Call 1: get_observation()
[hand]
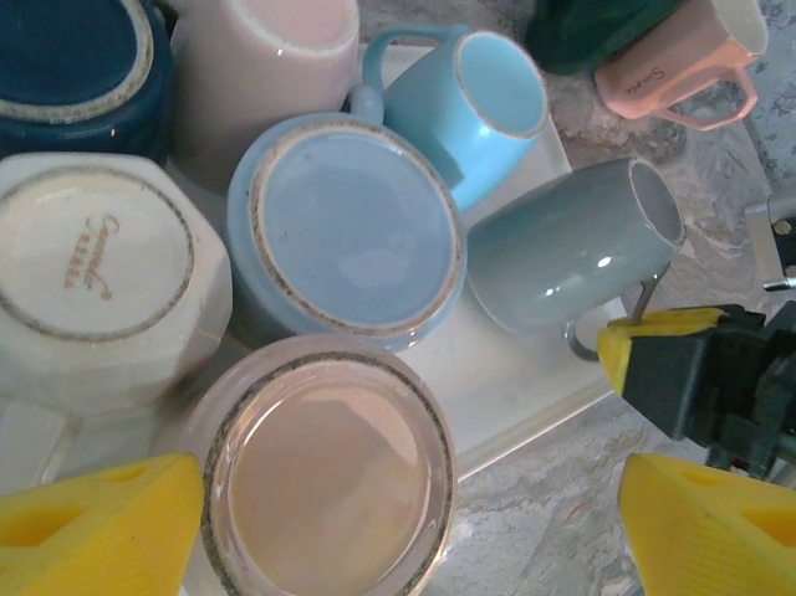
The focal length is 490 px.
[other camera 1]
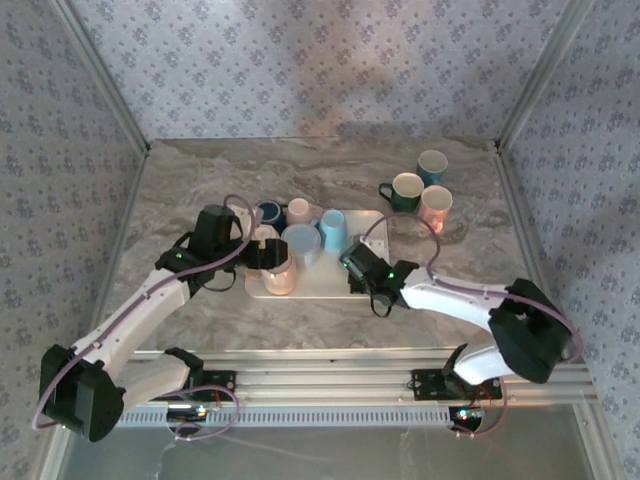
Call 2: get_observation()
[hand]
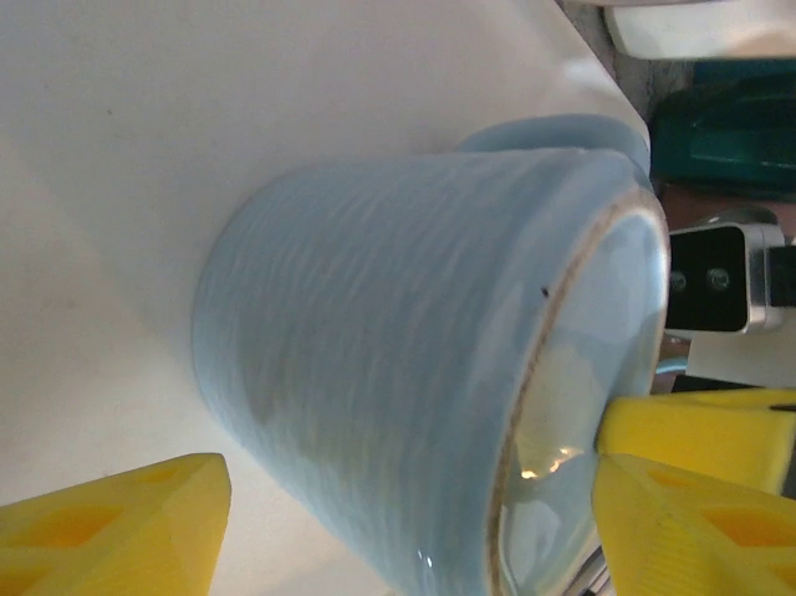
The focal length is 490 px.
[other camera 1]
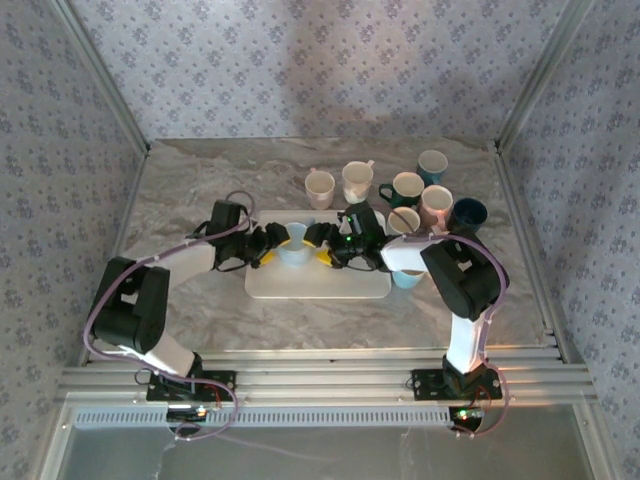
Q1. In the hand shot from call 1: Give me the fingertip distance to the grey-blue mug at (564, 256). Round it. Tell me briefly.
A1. Distance is 18 centimetres.

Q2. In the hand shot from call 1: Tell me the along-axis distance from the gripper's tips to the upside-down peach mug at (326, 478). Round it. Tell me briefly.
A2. Roughly 3 centimetres.

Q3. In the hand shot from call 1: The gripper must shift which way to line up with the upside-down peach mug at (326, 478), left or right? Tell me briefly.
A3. Pretty sure it's left.

